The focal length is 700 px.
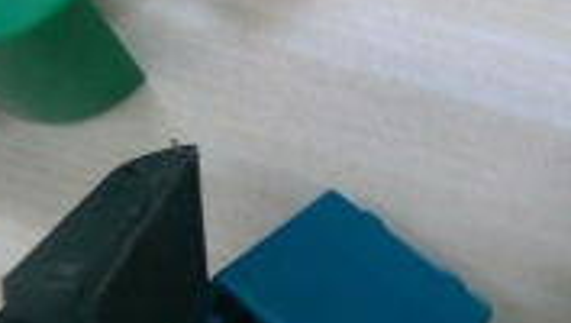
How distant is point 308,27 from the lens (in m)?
0.135

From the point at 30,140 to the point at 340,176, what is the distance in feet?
0.186

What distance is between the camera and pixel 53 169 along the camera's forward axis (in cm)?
13.2

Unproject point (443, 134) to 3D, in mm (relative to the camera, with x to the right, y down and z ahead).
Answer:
(29, -5, 125)

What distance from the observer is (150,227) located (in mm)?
77

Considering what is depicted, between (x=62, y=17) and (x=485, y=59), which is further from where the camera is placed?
(x=485, y=59)

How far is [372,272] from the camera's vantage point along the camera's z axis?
108 millimetres

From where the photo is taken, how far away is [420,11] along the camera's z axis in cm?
13.4

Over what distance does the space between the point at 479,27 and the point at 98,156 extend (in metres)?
0.075

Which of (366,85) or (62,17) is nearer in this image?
(62,17)

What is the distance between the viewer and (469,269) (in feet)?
0.385

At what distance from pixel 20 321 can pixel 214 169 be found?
6.4cm

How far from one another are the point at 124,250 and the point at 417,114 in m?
0.071

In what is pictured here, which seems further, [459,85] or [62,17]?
[459,85]

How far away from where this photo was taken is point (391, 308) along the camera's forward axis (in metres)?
0.105

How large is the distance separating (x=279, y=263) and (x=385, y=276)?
2.1 cm

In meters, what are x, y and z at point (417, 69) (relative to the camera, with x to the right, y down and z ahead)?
(0.025, -0.017, 0.130)

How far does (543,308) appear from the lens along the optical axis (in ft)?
0.374

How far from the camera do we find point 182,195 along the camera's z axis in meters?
0.086

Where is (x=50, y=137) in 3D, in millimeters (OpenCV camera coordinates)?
(-42, -4, 134)

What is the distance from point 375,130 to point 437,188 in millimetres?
15
